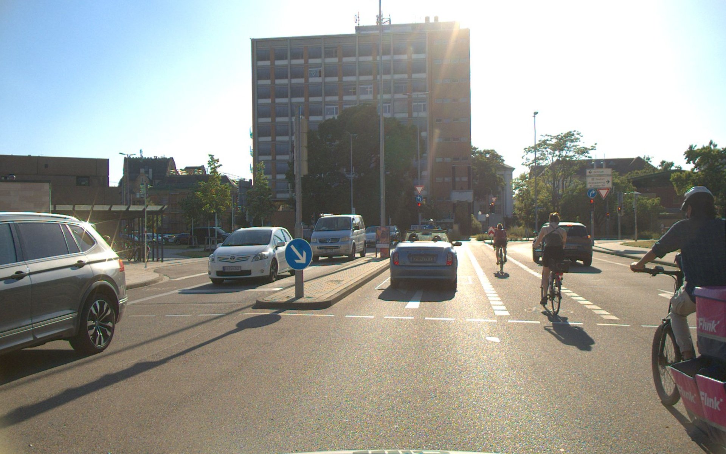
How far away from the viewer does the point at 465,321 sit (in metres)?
9.81

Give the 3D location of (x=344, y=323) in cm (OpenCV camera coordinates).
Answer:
(-39, 151, 963)

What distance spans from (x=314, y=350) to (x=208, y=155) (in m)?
32.7

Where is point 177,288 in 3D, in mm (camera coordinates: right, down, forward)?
(-5034, 1645, 16060)

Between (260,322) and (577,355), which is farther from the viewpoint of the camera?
(260,322)

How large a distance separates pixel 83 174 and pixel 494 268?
4320 centimetres

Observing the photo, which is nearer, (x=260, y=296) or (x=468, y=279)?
(x=260, y=296)

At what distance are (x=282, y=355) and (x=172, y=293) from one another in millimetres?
8550

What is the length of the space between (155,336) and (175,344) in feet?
2.60

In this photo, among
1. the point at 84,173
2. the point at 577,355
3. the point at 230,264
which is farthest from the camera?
the point at 84,173

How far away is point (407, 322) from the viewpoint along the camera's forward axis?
9709mm

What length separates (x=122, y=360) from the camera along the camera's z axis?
706 cm

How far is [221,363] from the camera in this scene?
6.89 metres

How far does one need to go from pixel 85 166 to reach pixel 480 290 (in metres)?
47.8

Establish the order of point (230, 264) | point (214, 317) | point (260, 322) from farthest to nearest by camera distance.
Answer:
point (230, 264) → point (214, 317) → point (260, 322)

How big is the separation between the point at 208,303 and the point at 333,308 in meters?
3.17

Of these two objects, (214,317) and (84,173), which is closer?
(214,317)

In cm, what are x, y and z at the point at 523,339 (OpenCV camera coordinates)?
(211, 151, 836)

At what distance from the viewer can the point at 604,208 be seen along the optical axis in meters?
76.7

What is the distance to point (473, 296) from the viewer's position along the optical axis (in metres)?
13.4

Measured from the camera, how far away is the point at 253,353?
7.38m

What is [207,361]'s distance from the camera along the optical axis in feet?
22.9

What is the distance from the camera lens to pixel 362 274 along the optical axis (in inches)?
688
